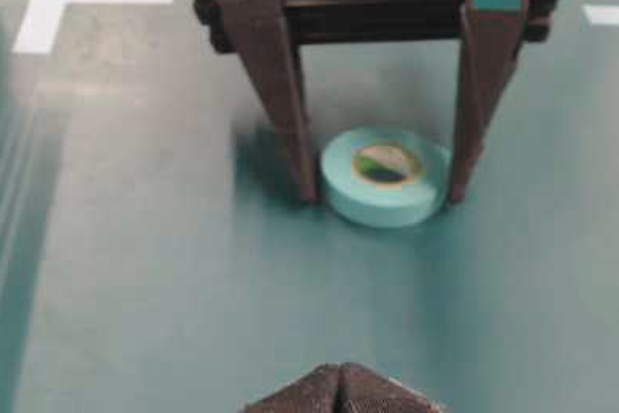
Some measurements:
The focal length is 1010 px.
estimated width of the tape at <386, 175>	5 centimeters
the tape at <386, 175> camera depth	42 centimeters
